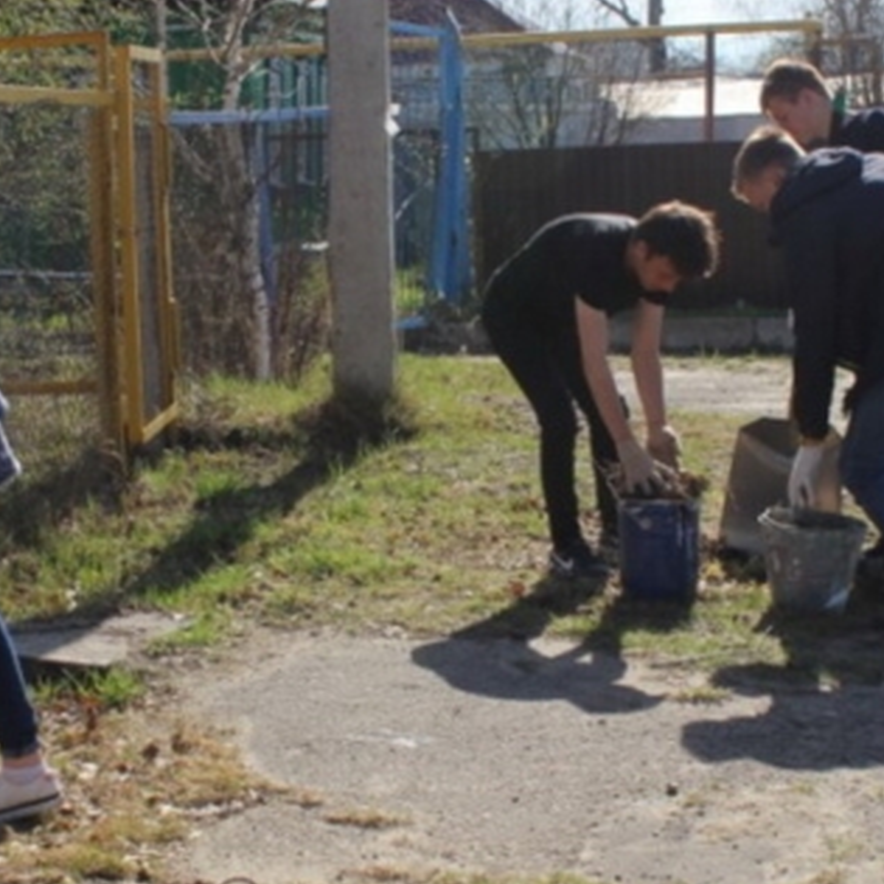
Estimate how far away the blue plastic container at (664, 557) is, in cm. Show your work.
Endpoints: (659, 498), (659, 601)
True size ≈ 34.3 cm
Size in pixels = 601 − 498 = 103 px
Focal length ≈ 2190 px
Distance from the camera = focal length × true size ÷ size in pixels = 2190 × 34.3 ÷ 103 = 729.3 cm
